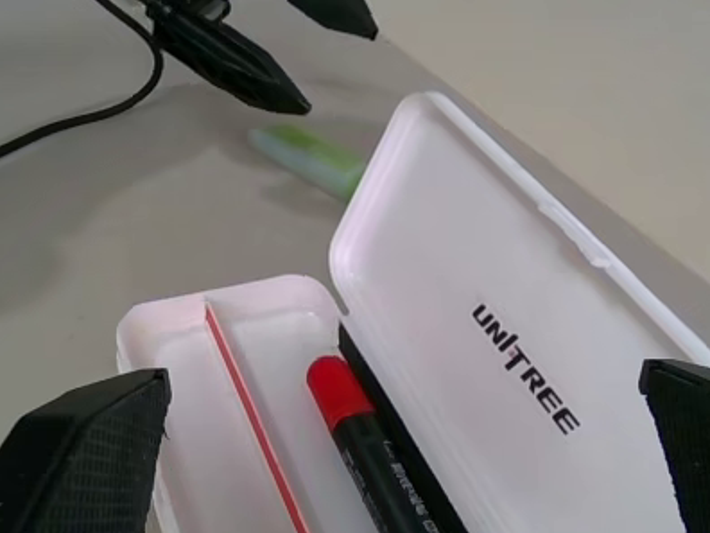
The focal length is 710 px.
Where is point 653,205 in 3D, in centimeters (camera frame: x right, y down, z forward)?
(16.6, -3.4, 39.7)

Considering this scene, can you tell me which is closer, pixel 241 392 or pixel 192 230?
pixel 241 392

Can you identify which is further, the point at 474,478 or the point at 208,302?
the point at 208,302

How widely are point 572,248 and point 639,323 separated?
30 millimetres

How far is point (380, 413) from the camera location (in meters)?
0.250

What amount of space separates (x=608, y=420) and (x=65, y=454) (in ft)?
0.514

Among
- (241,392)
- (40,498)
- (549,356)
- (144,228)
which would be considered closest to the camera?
(40,498)

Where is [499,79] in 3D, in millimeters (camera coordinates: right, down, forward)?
(98, -126, 494)

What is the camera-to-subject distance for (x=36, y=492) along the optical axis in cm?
6.3

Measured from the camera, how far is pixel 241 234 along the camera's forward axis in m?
0.337

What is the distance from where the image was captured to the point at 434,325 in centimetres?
24.6

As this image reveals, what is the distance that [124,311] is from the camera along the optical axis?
292 mm

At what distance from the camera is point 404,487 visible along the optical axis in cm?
22.5

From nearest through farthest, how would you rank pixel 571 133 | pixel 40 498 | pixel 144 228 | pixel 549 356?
pixel 40 498 < pixel 549 356 < pixel 144 228 < pixel 571 133

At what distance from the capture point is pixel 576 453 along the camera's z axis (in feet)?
0.645

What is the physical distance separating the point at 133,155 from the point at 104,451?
1.058 ft

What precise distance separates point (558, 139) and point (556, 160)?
2.7 centimetres

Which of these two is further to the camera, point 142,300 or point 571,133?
point 571,133

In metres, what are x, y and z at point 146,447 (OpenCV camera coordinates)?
(-0.028, 0.024, 0.091)

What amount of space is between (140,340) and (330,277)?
7.9cm

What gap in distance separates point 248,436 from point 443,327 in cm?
8.0

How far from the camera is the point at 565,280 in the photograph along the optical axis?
204mm

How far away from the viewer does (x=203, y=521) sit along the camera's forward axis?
0.739 feet
